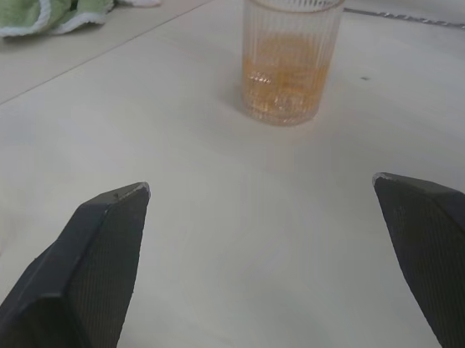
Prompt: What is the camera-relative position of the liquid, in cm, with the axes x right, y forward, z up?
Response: [3.9, 23.9, 5.8]

